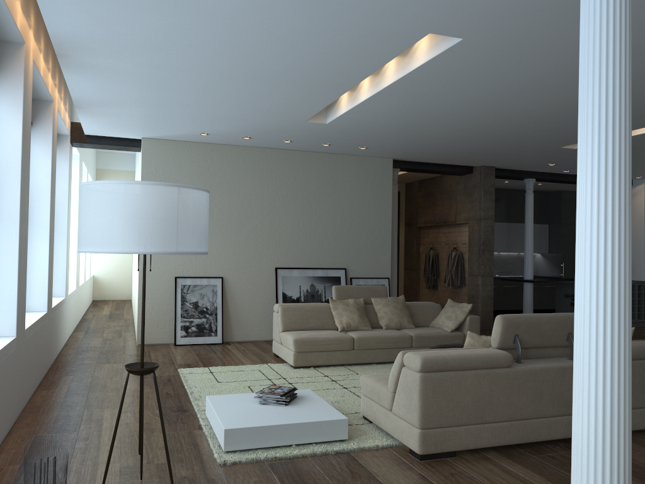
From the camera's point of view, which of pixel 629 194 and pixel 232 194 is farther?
pixel 232 194

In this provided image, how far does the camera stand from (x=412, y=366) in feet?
12.5

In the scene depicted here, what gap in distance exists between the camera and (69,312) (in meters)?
8.59

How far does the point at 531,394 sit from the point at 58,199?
22.3 ft

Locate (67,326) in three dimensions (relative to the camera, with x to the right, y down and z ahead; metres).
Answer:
(-3.78, 1.24, 8.26)

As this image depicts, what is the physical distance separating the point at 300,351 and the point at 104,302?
950cm

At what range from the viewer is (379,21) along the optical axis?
12.7ft

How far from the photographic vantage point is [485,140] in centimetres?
785

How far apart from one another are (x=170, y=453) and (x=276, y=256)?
200 inches

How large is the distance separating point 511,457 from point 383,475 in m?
0.98

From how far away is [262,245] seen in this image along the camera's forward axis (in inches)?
341

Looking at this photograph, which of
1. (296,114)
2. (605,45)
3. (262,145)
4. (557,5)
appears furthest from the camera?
(262,145)

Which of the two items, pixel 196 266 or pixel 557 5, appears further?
pixel 196 266

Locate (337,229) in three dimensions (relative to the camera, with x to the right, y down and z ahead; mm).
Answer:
(240, -210, 9064)

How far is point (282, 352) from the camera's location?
6.94 metres

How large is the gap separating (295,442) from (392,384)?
810 mm

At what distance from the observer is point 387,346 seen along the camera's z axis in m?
6.89

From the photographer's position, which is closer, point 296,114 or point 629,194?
point 629,194

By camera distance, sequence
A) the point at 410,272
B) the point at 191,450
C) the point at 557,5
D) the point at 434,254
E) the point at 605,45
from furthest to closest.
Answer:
the point at 410,272, the point at 434,254, the point at 191,450, the point at 557,5, the point at 605,45

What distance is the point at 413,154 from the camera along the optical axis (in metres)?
9.05

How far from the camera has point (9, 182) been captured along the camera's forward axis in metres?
4.38

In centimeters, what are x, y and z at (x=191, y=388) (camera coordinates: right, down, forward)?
(-129, 144, 551)

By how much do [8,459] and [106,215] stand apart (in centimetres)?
200
